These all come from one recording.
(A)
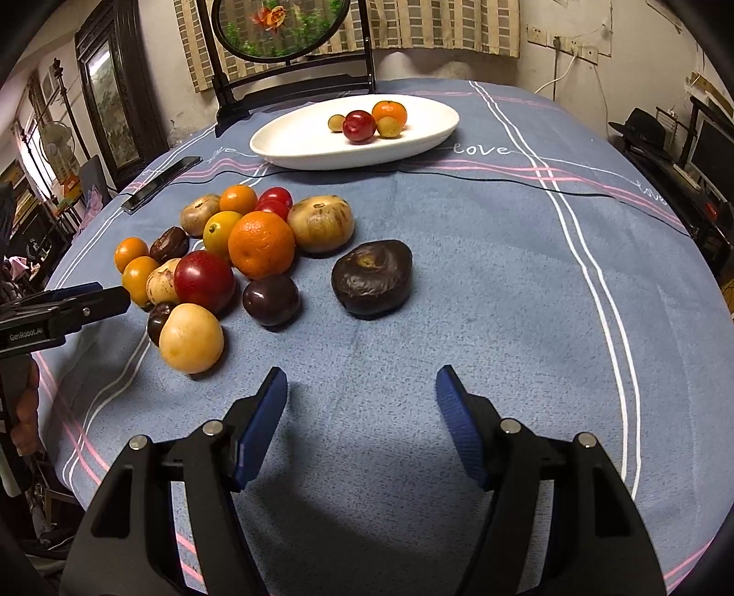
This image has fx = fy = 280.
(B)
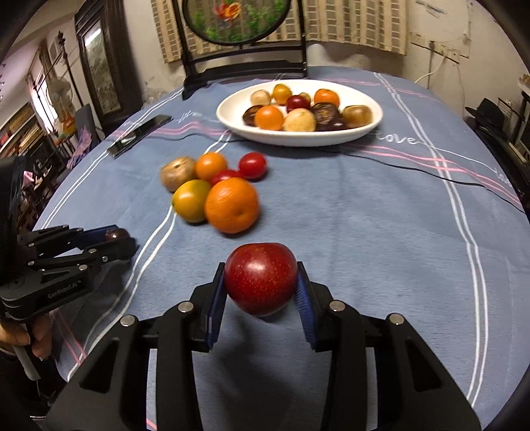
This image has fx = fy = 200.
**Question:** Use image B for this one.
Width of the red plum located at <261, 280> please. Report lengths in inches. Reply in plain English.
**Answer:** I'd say 1.5 inches.

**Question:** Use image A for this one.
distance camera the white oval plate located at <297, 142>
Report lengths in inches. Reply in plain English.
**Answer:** About 12.8 inches.

